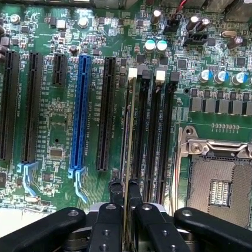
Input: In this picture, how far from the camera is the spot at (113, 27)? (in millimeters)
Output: 189
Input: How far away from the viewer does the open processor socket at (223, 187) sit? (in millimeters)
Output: 190
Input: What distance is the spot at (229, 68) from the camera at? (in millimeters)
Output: 191
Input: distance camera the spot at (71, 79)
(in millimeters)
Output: 188
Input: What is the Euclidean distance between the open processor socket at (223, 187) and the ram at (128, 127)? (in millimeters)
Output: 89
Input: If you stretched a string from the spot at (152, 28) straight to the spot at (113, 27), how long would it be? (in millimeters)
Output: 31
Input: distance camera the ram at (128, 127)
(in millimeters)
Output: 186
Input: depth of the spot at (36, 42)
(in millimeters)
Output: 187
